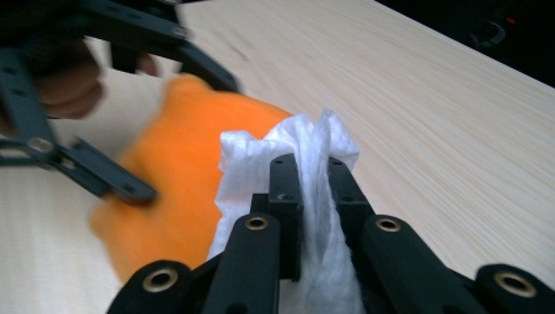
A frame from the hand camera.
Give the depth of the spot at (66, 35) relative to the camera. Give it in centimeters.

roughly 14.4 centimetres

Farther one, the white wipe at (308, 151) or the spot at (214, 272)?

the white wipe at (308, 151)

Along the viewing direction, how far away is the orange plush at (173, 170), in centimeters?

roughly 11.6 centimetres

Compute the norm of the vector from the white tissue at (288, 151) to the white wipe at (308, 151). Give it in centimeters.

roughly 0.7 centimetres

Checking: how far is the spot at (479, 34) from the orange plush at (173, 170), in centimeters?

roughly 178.9 centimetres

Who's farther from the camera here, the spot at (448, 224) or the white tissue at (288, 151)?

the spot at (448, 224)

